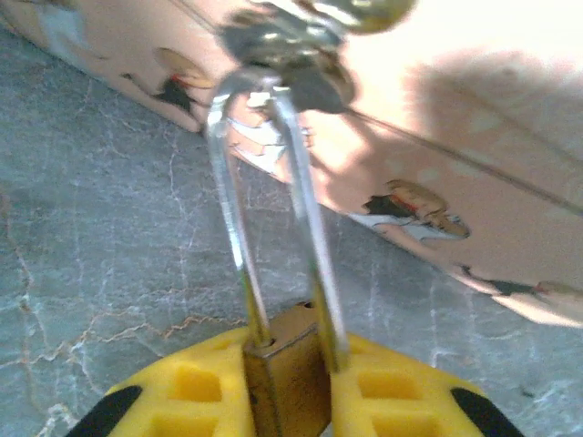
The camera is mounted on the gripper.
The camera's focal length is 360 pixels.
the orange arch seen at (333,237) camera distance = No orange arch in view
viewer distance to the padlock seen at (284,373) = 78 mm
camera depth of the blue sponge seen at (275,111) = Not in view
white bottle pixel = White bottle not visible
